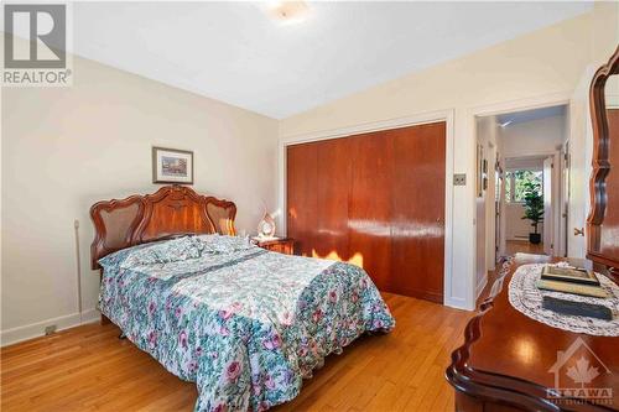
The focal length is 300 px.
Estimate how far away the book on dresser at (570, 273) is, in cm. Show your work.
Edge pixels: (541, 272), (598, 279)
Real size ≈ 24.1 cm
Apparent size = √((598 − 541)² + (279 − 272)²) = 57 px
Depth = focal length × real size / apparent size = 300 × 24.1 / 57 = 126.8 cm
